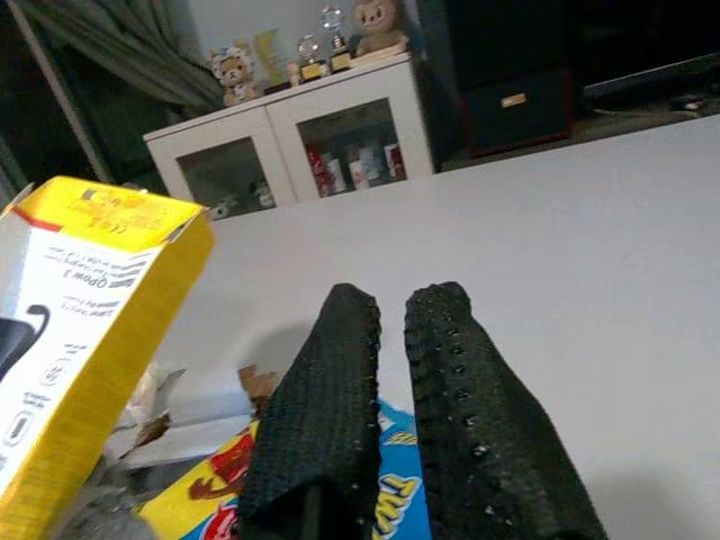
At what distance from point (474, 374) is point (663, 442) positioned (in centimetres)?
17.2

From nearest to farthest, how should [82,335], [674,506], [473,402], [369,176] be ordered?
[473,402], [674,506], [82,335], [369,176]

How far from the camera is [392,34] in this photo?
4.085ft

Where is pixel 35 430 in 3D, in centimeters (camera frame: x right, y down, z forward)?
(-13.0, 6.6, 18.2)

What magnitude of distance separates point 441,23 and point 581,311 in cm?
92.5

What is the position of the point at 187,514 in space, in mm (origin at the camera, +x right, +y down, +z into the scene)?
(-68, 97, 178)

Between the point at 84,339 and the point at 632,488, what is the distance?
9.34 inches

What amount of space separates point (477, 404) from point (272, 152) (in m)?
1.169

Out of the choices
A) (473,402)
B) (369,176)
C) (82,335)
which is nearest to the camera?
(473,402)

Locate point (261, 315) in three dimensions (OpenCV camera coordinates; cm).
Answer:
(-8.9, 4.4, 40.8)

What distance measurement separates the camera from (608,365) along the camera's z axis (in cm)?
23.5

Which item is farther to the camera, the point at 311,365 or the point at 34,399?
the point at 34,399

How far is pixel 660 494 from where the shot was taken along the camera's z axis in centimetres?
16.9

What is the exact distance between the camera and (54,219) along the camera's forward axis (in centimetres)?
25.9

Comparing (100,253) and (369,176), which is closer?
(100,253)

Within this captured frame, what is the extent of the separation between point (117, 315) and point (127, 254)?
3.9 centimetres

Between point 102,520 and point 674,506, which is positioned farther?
point 102,520

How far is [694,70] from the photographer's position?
1.048 meters

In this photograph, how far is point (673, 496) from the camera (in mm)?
168

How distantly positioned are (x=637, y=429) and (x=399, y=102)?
0.960 metres

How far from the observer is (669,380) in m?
0.216

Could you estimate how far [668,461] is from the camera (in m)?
0.180

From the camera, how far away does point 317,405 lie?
0.206ft
